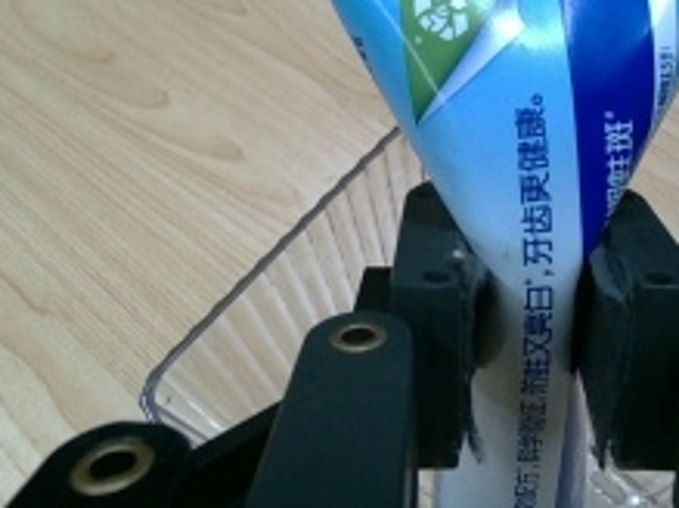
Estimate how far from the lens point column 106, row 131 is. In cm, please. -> 31.4
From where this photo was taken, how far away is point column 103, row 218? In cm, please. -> 29.1
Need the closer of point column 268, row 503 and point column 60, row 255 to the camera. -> point column 268, row 503
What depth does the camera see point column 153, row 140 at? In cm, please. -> 30.8
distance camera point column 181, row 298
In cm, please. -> 26.8
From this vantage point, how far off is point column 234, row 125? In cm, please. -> 30.6
